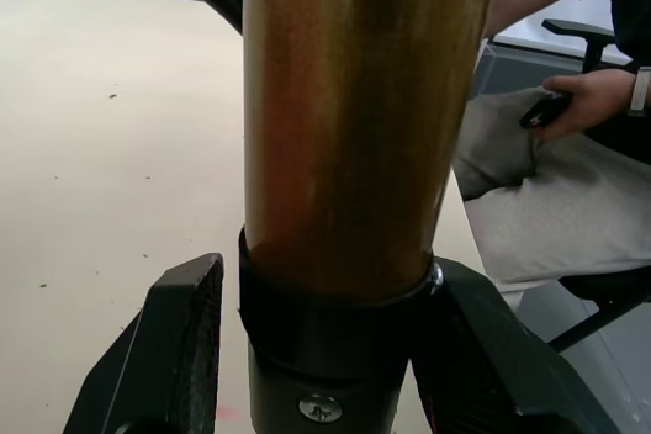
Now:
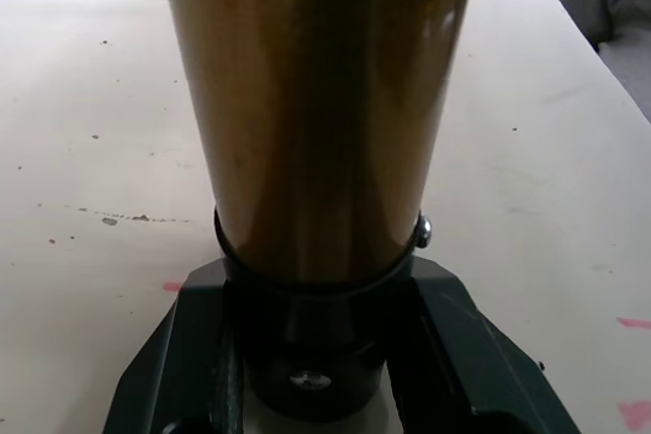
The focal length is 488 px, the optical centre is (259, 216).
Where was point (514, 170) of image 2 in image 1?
hidden
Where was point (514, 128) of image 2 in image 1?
hidden
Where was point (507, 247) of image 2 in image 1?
hidden
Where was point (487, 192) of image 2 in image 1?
hidden
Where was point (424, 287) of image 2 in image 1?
on the gripper
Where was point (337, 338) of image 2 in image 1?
on the gripper
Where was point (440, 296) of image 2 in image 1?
on the gripper
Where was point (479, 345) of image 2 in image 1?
on the gripper
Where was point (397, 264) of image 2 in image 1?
on the gripper
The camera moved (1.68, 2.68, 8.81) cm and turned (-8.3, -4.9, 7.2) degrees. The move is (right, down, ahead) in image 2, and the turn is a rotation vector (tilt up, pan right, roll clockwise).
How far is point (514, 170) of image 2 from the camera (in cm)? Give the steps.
Same point in image 1: hidden, so can't triangulate
Estimated depth ≈ 13.8 cm
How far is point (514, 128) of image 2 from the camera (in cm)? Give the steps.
Same point in image 1: hidden, so can't triangulate
Estimated depth ≈ 15.2 cm
